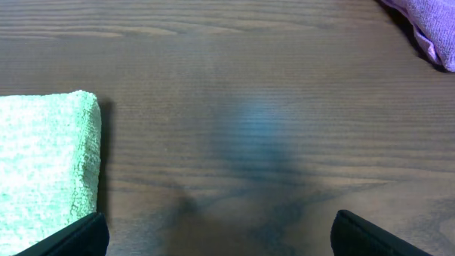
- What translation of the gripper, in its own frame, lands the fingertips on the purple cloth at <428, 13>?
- 20.7 centimeters right, 7.5 centimeters up, 19.4 centimeters forward.
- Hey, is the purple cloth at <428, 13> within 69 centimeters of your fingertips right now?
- Yes.
